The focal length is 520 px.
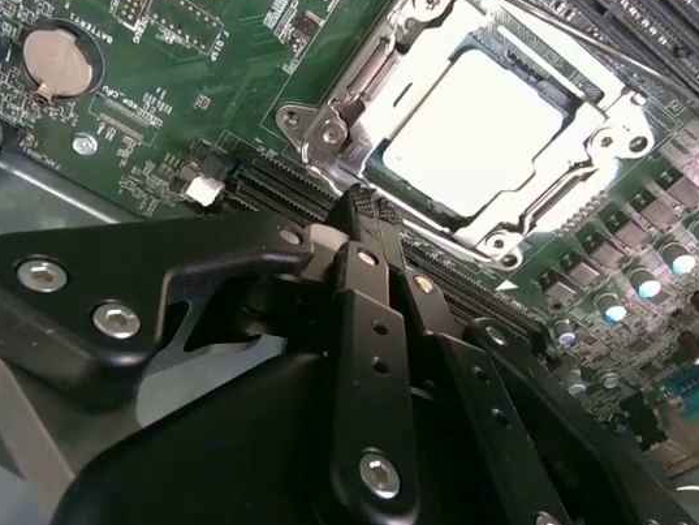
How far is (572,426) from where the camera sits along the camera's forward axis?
9.8 cm

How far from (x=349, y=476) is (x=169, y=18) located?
13.5 cm

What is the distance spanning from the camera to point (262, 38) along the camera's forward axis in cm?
14.6

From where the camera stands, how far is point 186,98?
15.7 centimetres

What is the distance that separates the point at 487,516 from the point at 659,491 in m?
0.040

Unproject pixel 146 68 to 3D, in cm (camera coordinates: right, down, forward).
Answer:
(-6.1, -5.9, 15.1)

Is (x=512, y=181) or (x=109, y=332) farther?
(x=512, y=181)

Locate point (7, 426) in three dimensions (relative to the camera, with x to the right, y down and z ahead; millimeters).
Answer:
(-46, 22, 68)

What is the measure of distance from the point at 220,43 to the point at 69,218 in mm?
77

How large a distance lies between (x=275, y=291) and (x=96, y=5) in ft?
0.335

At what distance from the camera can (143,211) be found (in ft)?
0.595

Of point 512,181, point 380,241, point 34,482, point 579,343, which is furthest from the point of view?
point 579,343

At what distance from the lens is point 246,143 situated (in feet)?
0.543

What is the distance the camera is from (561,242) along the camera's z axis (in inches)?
7.39

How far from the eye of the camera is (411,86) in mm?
148

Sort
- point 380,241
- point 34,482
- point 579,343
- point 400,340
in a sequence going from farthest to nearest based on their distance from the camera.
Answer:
point 579,343, point 380,241, point 400,340, point 34,482

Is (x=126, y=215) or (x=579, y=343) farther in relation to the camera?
(x=579, y=343)

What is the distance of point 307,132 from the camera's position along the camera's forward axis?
6.24 inches

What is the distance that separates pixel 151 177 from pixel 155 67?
38 mm

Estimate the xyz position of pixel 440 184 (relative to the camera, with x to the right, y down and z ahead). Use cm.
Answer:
(2.9, -2.5, 16.5)

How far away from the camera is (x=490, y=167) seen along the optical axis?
0.162m

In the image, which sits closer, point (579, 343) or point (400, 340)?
point (400, 340)

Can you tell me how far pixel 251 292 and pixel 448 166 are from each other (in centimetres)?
8.3
